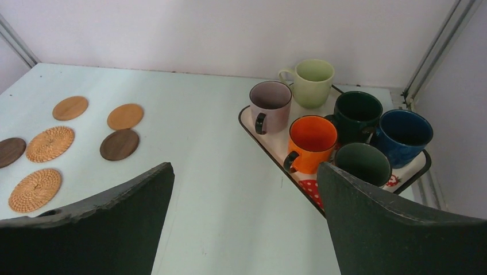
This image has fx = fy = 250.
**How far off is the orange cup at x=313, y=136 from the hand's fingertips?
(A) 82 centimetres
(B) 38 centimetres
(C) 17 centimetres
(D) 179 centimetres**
(B)

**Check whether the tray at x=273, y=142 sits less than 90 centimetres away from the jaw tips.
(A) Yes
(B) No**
(A)

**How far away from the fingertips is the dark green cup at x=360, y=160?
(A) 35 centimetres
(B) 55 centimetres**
(A)

